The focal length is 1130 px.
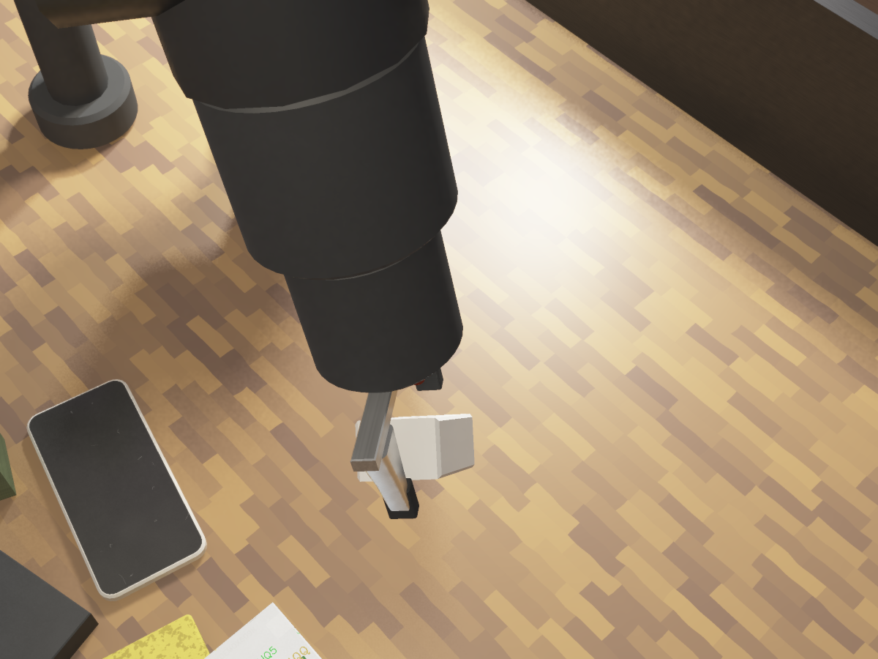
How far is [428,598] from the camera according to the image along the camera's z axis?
70.0 cm

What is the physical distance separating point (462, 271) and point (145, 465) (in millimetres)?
267

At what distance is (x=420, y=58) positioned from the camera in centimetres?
33.4

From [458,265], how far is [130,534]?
0.30 meters

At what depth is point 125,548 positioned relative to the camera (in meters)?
0.71

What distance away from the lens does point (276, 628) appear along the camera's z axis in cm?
47.7

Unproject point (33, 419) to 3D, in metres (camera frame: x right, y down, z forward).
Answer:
(-0.272, 0.060, 0.755)

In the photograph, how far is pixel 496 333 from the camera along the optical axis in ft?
2.65

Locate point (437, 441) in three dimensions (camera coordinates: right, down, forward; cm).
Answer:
(0.0, 4.1, 41.7)

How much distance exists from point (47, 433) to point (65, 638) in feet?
0.49

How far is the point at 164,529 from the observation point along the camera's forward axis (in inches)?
28.10

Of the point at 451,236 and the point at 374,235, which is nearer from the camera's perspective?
the point at 374,235

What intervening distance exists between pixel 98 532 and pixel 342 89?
0.48 m

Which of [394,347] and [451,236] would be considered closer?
[394,347]

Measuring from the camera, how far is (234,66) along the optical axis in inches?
12.07

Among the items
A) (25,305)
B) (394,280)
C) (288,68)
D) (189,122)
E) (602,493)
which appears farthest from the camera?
(189,122)

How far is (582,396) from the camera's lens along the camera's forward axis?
2.560 ft

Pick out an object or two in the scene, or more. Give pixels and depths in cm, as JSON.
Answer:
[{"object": "block", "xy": [432, 445], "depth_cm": 41.7}]
